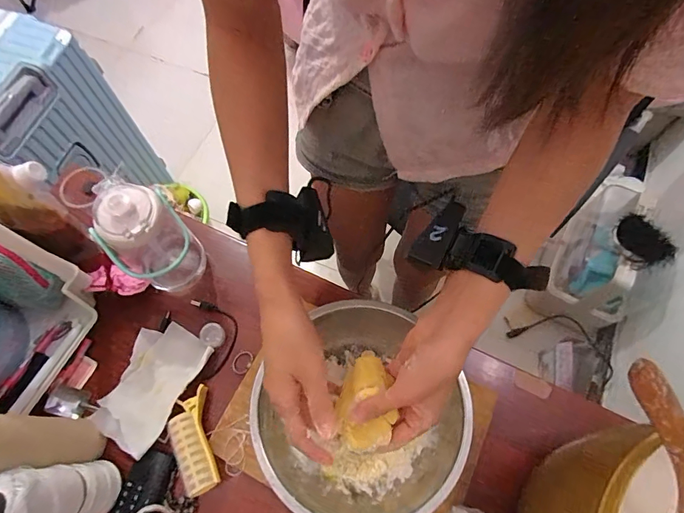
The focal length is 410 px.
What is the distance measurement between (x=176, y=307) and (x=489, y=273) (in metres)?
0.404

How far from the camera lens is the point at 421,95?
41.2 cm

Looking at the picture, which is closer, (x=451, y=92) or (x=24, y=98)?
(x=451, y=92)

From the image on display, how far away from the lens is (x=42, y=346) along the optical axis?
514 millimetres

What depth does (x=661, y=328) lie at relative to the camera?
1028 mm

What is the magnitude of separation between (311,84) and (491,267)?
12.02 inches

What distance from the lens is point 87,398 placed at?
0.493 m

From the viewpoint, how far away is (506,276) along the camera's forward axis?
13.61 inches

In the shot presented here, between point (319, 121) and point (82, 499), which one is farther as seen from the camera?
point (319, 121)

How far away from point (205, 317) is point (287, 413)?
23.9cm

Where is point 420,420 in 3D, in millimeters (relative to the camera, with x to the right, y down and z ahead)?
(71, 148, 365)

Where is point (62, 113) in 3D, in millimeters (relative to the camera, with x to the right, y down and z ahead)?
(-617, -315, 897)

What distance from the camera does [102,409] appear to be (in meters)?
0.490

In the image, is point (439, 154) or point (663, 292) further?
point (663, 292)

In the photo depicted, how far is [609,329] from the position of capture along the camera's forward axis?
1.201 metres

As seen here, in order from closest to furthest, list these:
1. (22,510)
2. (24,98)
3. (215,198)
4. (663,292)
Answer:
1. (22,510)
2. (24,98)
3. (663,292)
4. (215,198)

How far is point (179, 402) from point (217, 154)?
1237 mm

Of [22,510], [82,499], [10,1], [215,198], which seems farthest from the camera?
[10,1]

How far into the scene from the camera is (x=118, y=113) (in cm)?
106.5

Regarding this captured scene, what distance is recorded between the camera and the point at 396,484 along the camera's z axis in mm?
426

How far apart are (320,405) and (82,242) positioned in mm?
424

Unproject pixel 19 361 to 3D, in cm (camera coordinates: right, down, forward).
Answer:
(-40.8, 13.4, 51.2)

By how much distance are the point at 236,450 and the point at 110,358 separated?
20.9cm
